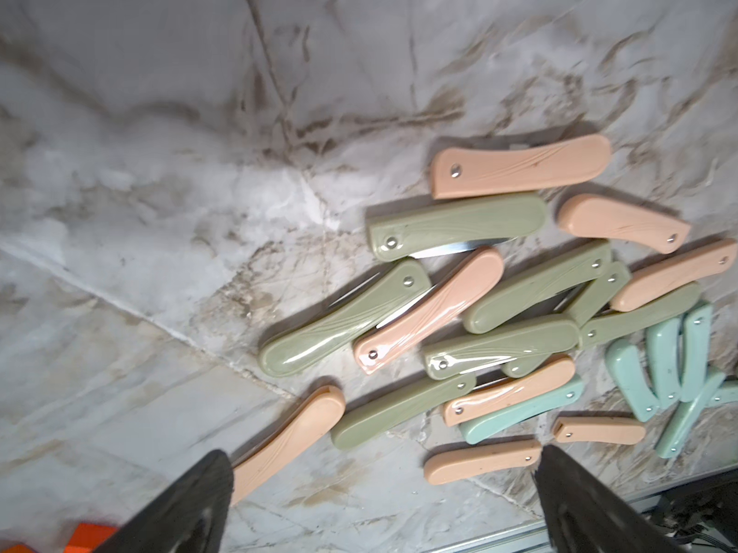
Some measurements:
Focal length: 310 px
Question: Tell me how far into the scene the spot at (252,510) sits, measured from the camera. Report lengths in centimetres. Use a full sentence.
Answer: The spot at (252,510) is at a depth of 20.9 centimetres.

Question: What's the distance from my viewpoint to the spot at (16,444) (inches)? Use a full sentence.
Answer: Relative to the camera, the spot at (16,444) sits at a depth of 6.3 inches.

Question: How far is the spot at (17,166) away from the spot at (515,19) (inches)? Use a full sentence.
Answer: Taking depth into account, the spot at (17,166) and the spot at (515,19) are 8.2 inches apart.

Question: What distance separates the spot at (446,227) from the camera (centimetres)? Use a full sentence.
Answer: Measured from the camera, the spot at (446,227) is 15.5 centimetres away.

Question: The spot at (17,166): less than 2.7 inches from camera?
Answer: Nope.

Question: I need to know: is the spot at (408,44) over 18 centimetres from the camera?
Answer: Nope.

